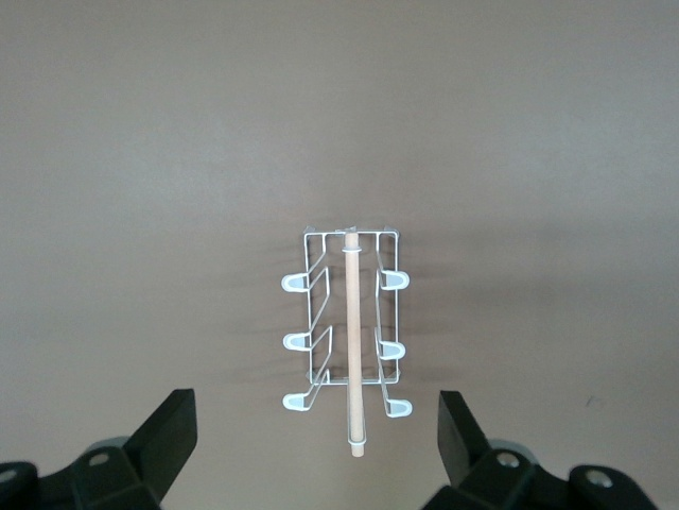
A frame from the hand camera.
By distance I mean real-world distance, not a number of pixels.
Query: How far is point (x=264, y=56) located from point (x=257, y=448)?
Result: 23.1 inches.
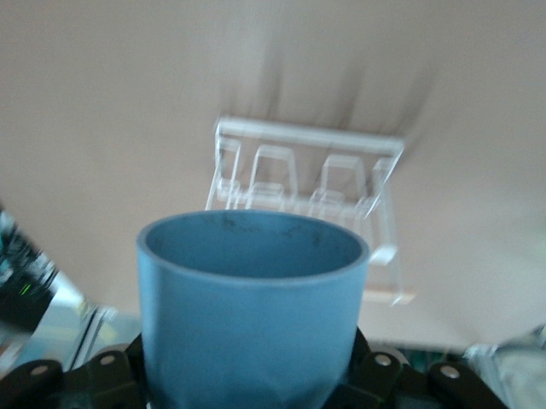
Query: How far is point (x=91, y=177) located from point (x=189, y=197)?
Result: 6.0 inches.
